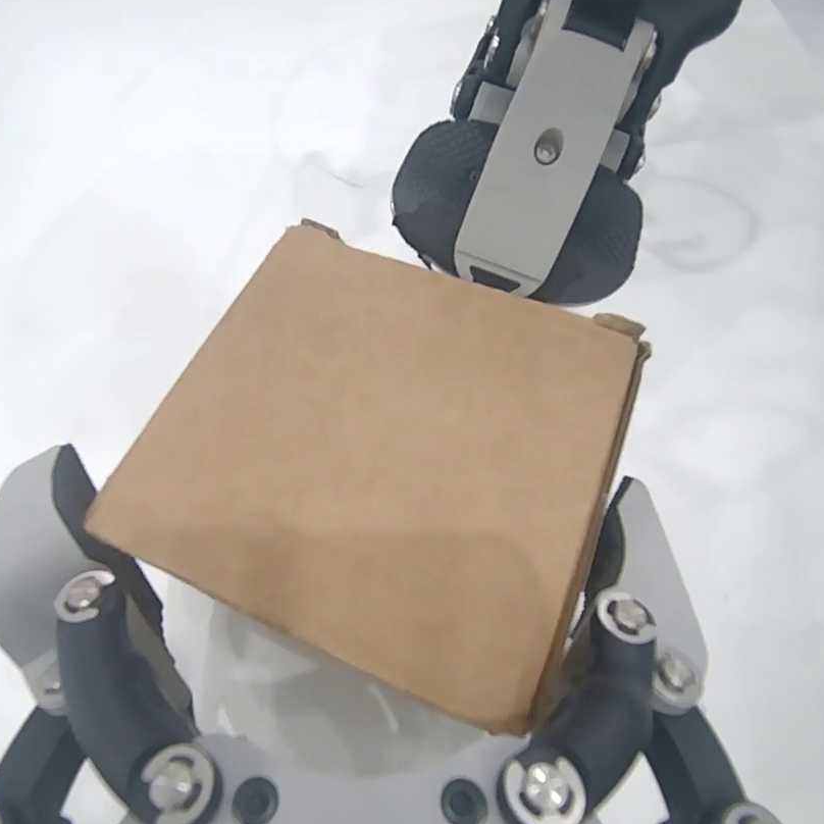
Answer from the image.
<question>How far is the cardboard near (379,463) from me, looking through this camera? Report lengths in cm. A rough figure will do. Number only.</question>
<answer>9</answer>
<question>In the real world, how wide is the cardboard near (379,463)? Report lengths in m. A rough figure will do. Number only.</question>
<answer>0.08</answer>
